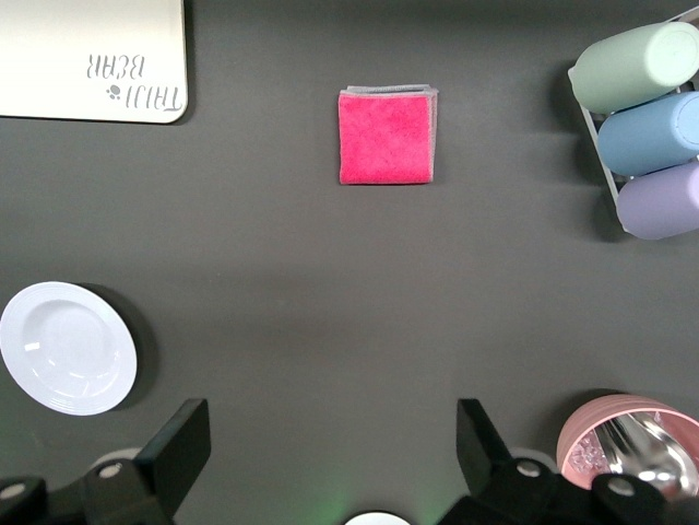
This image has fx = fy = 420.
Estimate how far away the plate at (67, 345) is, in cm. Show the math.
Physical size ≈ 22.0 cm
Edge pixels: (15, 296), (120, 401)
Apparent size = √((120 - 15)² + (401 - 296)²) = 148 px
Distance from the camera = focal length · physical size / apparent size = 420 · 22.0 / 148 = 62.4 cm
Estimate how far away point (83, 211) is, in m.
0.62
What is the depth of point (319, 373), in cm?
63.9
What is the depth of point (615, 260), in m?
0.56
